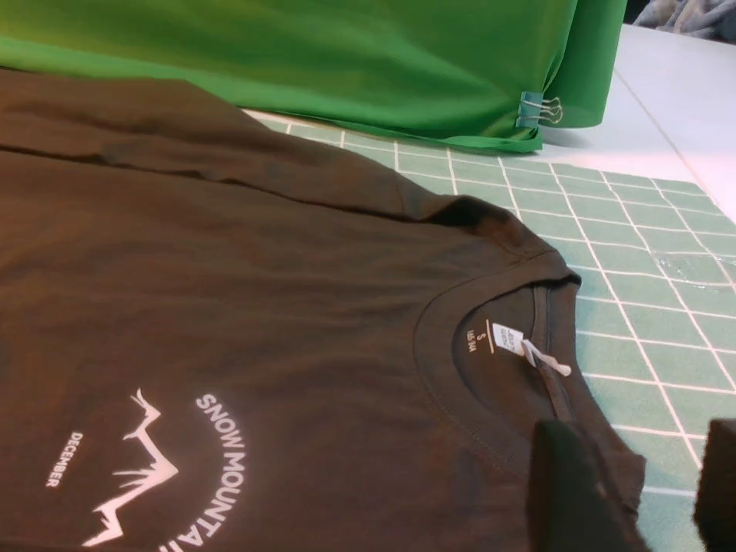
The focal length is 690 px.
point column 604, row 401 vs point column 32, row 198 closest	point column 604, row 401
point column 310, row 308 vs point column 427, row 40 closest	point column 310, row 308
point column 208, row 207 vs point column 75, row 249 closest	point column 75, row 249
point column 517, row 111 distance from viewpoint	640 mm
point column 32, row 198 / point column 517, row 111 distance	409 mm
line length point column 310, row 308 to point column 75, row 249	142 mm
point column 427, row 40 / point column 208, row 207 distance	265 mm
